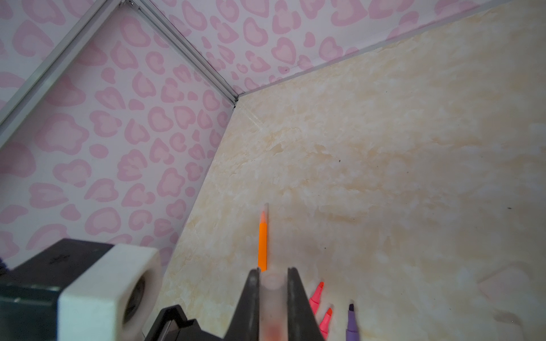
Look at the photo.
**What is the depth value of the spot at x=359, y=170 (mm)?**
The depth is 317 millimetres.

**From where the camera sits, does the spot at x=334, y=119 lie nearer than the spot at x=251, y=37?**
Yep.

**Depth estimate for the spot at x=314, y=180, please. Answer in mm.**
Its depth is about 362 millimetres.

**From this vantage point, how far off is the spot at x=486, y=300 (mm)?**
Somewhere near 186 millimetres.

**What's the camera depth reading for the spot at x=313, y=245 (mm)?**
Roughly 311 millimetres.

